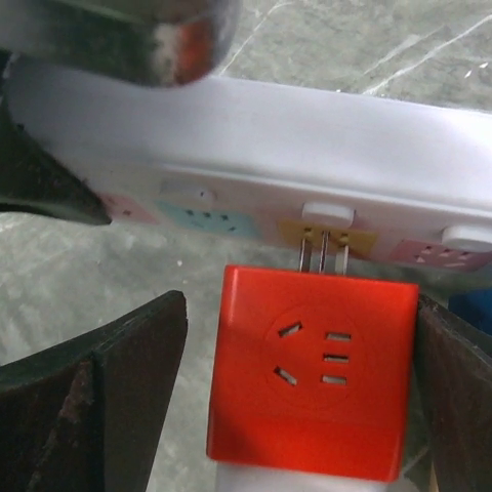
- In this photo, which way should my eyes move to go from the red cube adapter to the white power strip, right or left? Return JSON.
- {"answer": "left"}
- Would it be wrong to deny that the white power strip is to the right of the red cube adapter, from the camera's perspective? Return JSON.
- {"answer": "no"}
